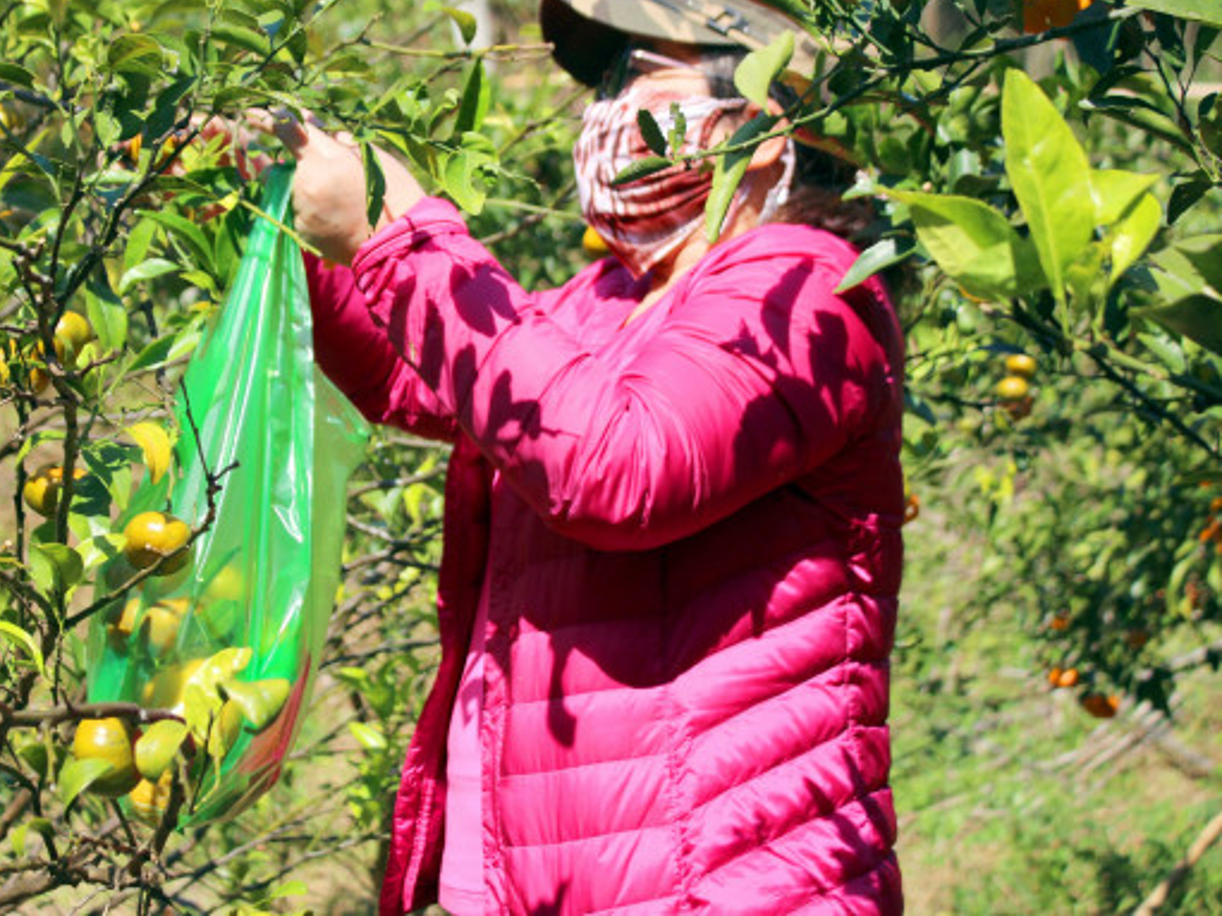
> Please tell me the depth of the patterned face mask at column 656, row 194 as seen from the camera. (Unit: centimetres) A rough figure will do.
About 177 cm
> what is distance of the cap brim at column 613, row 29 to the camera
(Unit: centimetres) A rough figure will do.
About 184 cm
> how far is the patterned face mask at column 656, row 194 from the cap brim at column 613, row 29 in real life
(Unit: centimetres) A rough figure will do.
About 15 cm
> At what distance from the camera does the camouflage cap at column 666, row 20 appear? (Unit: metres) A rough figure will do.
About 1.83 m
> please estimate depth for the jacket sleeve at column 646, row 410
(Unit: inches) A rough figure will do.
About 61 in
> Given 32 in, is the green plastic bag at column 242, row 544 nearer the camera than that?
No
